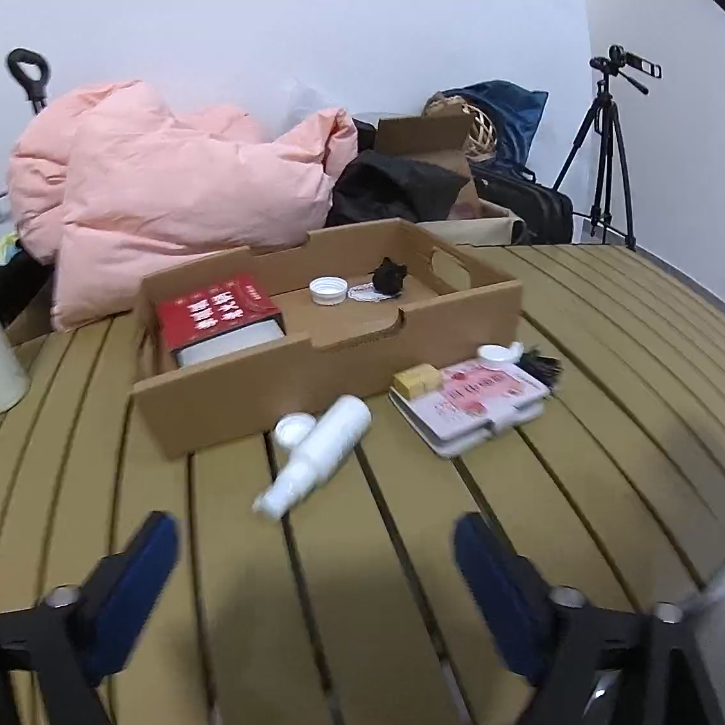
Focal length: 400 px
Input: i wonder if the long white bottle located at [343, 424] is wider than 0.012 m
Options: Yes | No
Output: Yes
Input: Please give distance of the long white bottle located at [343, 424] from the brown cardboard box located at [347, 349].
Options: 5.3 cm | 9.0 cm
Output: 5.3 cm
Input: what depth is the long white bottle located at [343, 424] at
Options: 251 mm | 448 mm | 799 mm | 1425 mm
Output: 251 mm
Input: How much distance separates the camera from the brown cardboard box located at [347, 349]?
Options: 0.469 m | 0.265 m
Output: 0.265 m
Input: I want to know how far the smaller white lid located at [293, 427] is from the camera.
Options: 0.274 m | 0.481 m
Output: 0.274 m
